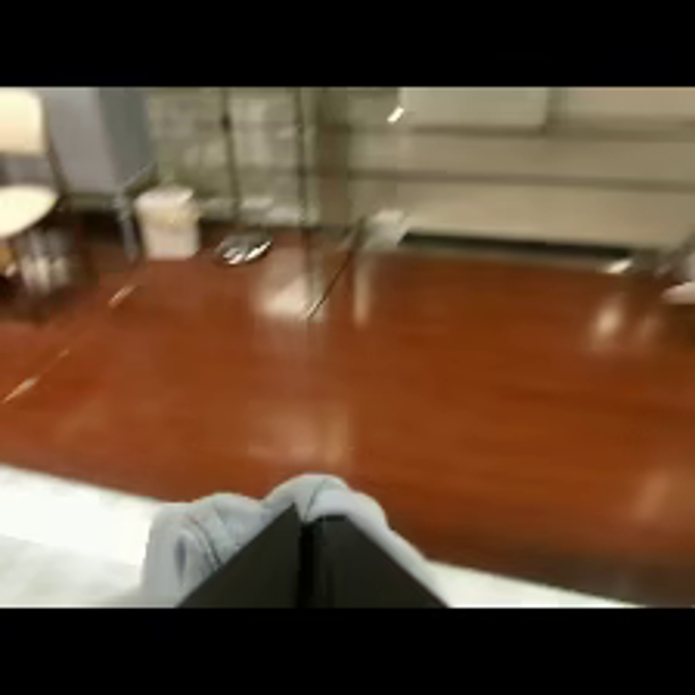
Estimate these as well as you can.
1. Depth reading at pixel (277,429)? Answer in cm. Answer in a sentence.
Pixel (277,429) appears at a camera distance of 216 centimeters.
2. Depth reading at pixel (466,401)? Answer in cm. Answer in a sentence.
Pixel (466,401) appears at a camera distance of 221 centimeters.
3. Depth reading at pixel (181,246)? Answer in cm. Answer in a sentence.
Pixel (181,246) appears at a camera distance of 309 centimeters.
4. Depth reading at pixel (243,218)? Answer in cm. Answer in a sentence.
Pixel (243,218) appears at a camera distance of 316 centimeters.
